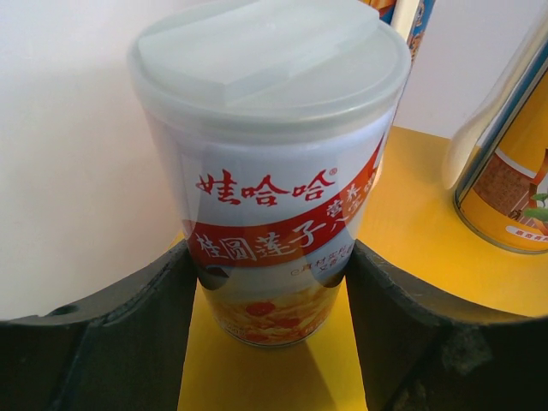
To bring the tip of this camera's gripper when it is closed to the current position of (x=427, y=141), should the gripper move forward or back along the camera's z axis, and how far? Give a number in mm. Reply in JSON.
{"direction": "forward", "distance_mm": 107}

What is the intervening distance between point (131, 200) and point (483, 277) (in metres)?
0.351

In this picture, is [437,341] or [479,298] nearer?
[437,341]

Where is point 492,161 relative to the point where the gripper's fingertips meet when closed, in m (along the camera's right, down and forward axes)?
(0.115, -0.042, 0.023)

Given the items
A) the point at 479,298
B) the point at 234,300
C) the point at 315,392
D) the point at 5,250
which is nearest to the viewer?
the point at 234,300

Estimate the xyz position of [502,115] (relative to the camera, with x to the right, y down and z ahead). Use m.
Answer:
(0.111, -0.045, 0.162)

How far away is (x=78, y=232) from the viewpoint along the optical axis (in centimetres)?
38.6

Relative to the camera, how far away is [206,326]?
0.154m

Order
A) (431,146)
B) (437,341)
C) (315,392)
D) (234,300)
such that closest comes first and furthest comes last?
(437,341)
(234,300)
(315,392)
(431,146)

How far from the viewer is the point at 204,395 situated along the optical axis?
135 millimetres

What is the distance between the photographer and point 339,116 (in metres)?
0.064

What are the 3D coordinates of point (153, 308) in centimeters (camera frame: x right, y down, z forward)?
(-3.5, 2.9, 9.4)

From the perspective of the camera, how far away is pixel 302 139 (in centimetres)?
6.4

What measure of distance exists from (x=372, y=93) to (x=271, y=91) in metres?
0.020

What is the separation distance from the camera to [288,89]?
0.066 m

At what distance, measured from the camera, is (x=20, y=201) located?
0.330 metres

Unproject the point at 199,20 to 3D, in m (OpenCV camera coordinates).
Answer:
(-0.019, -0.045, 0.081)

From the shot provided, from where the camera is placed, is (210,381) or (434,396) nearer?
(434,396)

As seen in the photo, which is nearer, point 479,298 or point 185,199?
point 185,199

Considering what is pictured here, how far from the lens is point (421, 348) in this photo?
0.068 metres

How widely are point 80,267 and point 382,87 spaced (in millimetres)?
466

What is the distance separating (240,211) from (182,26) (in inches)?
1.80

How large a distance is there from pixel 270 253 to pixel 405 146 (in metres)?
0.198

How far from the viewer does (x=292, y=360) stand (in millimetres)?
145

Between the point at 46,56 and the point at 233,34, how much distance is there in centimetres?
25.6

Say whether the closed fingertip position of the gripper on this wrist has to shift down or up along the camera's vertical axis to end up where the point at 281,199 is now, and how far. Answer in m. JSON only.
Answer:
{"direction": "up", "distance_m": 0.020}

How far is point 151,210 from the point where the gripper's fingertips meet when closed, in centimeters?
30.0
